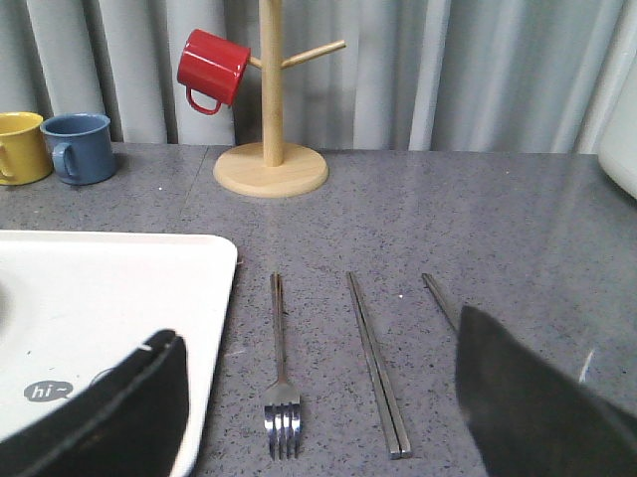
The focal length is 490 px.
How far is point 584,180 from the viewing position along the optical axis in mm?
658

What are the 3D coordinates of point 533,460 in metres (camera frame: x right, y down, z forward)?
(0.036, 0.039, 0.082)

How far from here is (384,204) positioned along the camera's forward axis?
587 mm

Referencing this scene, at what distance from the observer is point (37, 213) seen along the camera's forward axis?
1.770 ft

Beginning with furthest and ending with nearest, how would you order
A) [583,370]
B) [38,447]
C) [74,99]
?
[74,99] → [583,370] → [38,447]

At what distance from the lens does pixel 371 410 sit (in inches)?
13.39

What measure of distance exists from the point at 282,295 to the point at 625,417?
37.5cm

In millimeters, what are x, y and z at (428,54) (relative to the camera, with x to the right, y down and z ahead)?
(149, -228, 650)

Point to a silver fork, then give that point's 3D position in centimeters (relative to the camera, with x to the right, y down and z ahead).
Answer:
(281,376), at (-2.5, 11.0, 36.1)

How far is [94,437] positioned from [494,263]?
46.8cm

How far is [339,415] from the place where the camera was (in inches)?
13.23

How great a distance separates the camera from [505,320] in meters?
0.422

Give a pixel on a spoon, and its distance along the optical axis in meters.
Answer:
(438, 301), 0.438 meters

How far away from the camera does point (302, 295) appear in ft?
1.442

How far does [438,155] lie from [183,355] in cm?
64.8

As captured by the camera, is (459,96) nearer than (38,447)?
No

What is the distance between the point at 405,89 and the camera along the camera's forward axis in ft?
2.274

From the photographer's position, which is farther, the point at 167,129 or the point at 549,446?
the point at 167,129

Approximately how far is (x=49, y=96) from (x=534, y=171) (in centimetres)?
67.9
